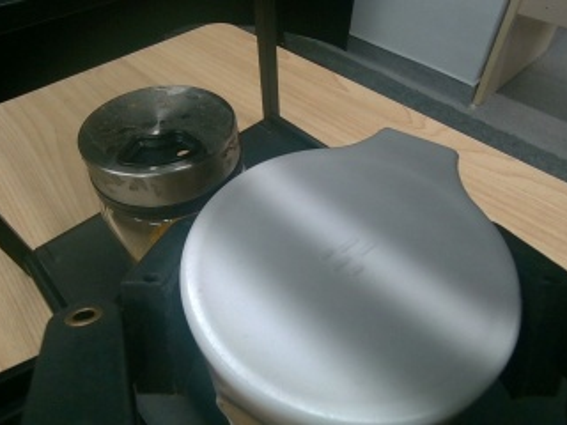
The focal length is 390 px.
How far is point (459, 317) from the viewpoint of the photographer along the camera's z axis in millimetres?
67

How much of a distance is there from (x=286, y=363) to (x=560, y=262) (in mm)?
261

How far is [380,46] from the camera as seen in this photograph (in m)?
1.685

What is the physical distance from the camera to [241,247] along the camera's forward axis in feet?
0.252

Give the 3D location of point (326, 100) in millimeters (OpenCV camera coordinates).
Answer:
(45, -115, 392)

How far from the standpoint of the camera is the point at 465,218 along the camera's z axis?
83 millimetres

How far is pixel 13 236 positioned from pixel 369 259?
0.254 meters

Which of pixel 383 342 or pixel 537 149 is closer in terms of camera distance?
pixel 383 342

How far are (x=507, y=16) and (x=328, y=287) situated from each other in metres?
1.530

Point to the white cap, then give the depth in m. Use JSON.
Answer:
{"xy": [351, 277], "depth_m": 0.073}

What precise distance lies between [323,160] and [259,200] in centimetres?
2.1

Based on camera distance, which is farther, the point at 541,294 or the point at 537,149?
the point at 537,149

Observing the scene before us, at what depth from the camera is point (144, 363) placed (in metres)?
0.073

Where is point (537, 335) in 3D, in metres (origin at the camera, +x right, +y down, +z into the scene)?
(0.047, 0.023, 0.069)

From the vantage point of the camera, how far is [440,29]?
1437mm

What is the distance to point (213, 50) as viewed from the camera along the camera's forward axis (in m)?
0.484

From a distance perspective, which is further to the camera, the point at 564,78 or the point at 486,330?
the point at 564,78

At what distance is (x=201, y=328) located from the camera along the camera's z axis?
0.066 meters
